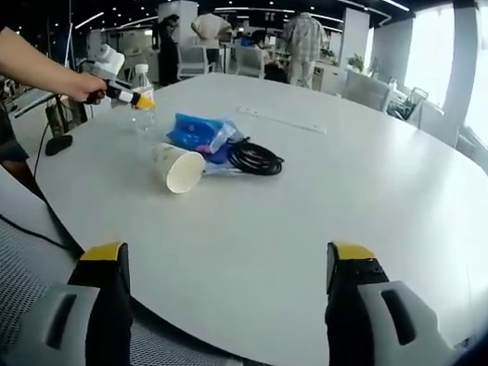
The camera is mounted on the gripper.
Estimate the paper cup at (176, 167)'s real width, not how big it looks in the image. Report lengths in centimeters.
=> Roughly 8.4 centimeters.
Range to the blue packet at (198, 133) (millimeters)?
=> Roughly 429 millimeters.
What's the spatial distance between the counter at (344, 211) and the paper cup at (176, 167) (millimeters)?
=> Roughly 293 millimeters.
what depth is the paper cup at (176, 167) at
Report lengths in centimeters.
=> Roughly 29.9 centimeters.
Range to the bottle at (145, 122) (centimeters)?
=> Roughly 48.5 centimeters.
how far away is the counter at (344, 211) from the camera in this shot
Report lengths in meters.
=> Roughly 0.290 meters.
